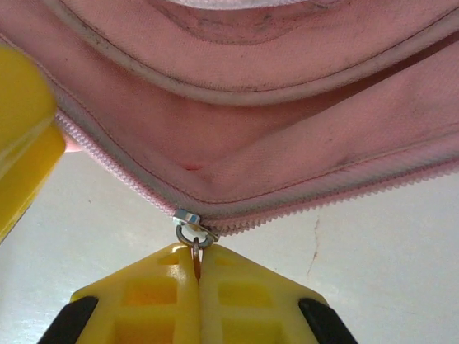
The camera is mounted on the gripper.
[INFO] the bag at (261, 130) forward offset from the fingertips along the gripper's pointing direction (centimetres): 3.0
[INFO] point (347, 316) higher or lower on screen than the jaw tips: lower
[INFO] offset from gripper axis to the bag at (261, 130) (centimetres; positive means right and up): (+2.1, +2.8)
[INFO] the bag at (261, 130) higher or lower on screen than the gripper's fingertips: higher
